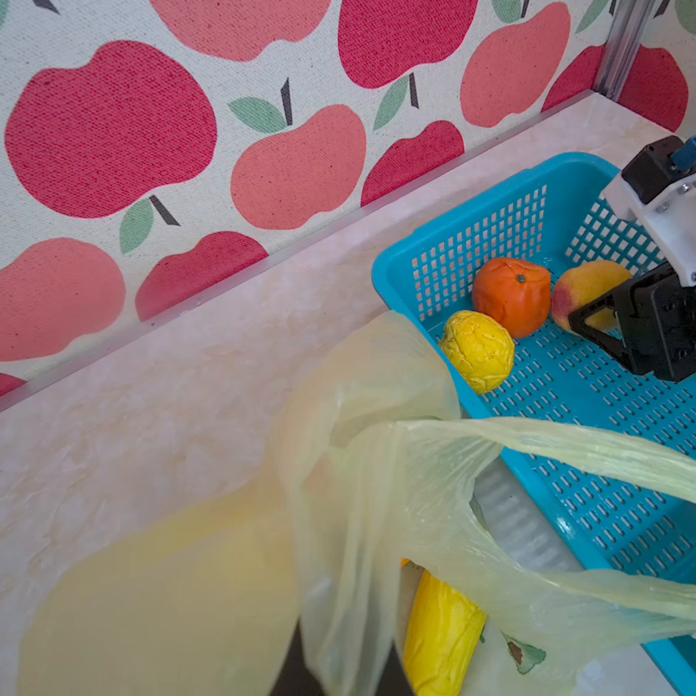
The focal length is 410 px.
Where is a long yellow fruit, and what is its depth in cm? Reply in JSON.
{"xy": [444, 629], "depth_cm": 27.4}
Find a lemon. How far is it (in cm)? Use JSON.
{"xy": [477, 343], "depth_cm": 35.5}
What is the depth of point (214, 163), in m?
0.451
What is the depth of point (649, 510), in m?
0.329
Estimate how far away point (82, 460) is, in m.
0.421
